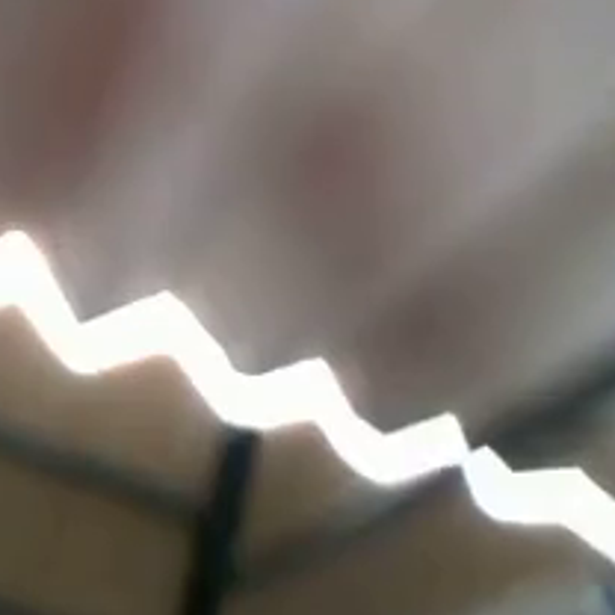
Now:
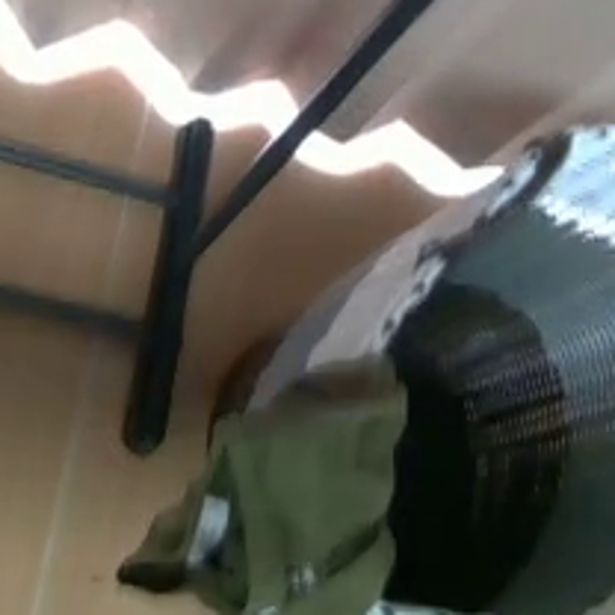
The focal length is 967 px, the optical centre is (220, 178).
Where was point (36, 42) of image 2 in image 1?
[80, 315]
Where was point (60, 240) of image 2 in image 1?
[88, 547]
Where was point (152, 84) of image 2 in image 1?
[200, 372]
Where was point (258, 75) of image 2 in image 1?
[305, 362]
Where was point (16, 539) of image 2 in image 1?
out of view
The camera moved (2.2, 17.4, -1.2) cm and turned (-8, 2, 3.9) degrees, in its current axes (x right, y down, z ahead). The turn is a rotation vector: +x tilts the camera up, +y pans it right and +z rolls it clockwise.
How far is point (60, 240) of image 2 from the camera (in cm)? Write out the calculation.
Match in image 1: (88, 547)
Lens distortion: small
With the camera's turn undone = (88, 547) rotated by (8, -2, -3.9) degrees = (80, 409)
Parallax in y = 409 - 240 = 169 px
Pixels from centre = 409 - 178 = 231 px
Depth = (focal length * move down - pixels from centre * move ahead) / parallax = (967 * 17.4 - 231 * (-1.2)) / 169 = (16825.8 - (-277.2)) / 169 = 17103 / 169 = 101.2 cm
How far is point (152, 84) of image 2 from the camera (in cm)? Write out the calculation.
Match in image 1: (200, 372)
Lens distortion: small
With the camera's turn undone = (200, 372) rotated by (8, -2, -3.9) degrees = (175, 237)
Parallax in y = 237 - 84 = 153 px
Pixels from centre = 237 - 178 = 59 px
Depth = (focal length * move down - pixels from centre * move ahead) / parallax = (967 * 17.4 - 59 * (-1.2)) / 153 = (16825.8 - (-70.8)) / 153 = 16896.6 / 153 = 110.4 cm
